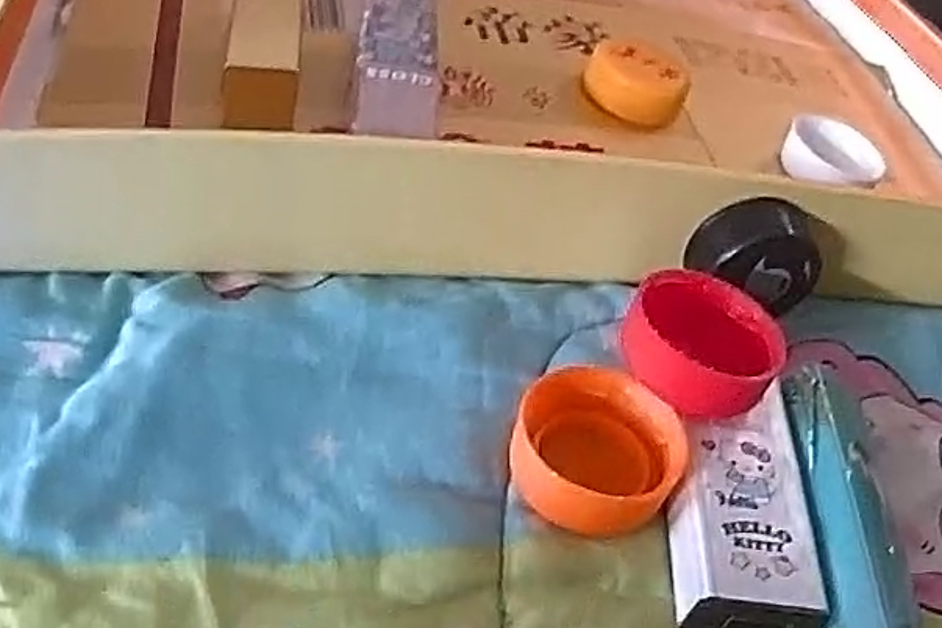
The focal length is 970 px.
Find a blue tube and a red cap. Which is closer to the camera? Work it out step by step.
Blue tube: pixel (866, 577), depth ≈ 15.2 cm
Red cap: pixel (699, 341), depth ≈ 17.9 cm
Depths: 15.2 < 17.9
Closer: blue tube
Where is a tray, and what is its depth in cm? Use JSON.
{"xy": [335, 217], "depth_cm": 18.2}
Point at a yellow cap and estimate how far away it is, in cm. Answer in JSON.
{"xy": [633, 82], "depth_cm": 25.1}
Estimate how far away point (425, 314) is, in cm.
18.7
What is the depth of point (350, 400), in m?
0.17
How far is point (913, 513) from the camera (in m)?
0.18
